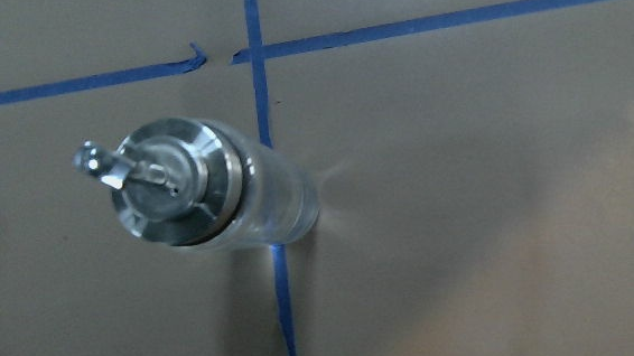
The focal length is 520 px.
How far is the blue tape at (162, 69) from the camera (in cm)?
40.9
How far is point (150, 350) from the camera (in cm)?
37.5
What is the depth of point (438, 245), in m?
0.36
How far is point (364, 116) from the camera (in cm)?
36.9
